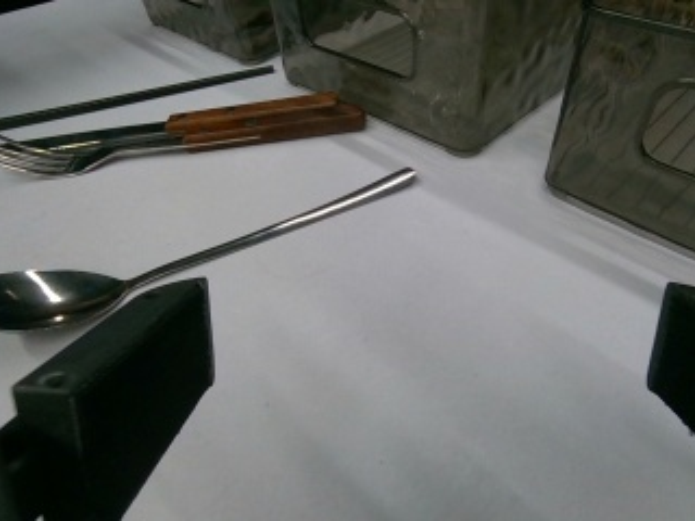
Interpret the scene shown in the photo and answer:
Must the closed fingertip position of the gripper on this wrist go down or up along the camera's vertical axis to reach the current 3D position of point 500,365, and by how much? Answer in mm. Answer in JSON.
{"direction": "down", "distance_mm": 28}

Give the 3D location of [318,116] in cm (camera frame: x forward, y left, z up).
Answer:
(25.7, 1.5, 7.8)

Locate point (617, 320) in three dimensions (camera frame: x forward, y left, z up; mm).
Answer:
(157, -94, -21)

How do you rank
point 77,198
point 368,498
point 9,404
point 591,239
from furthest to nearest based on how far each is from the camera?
point 77,198 > point 591,239 > point 9,404 > point 368,498

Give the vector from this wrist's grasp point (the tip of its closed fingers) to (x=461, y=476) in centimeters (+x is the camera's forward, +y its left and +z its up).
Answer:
(1.8, -1.5, -5.4)

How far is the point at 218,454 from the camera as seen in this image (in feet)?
0.470

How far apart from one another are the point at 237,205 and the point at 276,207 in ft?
0.063

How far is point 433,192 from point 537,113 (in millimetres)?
89

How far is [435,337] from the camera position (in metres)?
0.162

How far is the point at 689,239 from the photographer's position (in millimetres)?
171

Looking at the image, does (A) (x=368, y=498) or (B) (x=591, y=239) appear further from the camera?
(B) (x=591, y=239)

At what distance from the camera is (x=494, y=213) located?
202 millimetres

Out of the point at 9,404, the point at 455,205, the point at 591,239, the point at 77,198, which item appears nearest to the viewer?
the point at 9,404

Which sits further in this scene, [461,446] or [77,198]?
[77,198]

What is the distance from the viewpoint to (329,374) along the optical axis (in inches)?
6.21

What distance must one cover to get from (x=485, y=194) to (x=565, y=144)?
0.040 metres

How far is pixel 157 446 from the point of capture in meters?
0.076

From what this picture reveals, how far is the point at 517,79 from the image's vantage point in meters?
0.225

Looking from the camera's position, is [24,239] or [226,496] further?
[24,239]

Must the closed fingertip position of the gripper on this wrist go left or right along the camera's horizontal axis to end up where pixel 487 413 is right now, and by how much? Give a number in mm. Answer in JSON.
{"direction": "right", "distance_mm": 26}

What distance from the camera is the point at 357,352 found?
0.162 metres

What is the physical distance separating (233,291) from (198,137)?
0.362ft

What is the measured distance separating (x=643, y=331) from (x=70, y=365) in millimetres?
164

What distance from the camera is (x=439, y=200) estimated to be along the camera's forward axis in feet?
0.695

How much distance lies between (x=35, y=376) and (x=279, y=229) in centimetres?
15.1

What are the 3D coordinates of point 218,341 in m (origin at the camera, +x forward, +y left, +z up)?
(0.172, 0.046, -0.029)

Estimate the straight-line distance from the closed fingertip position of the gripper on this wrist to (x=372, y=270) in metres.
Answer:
0.077
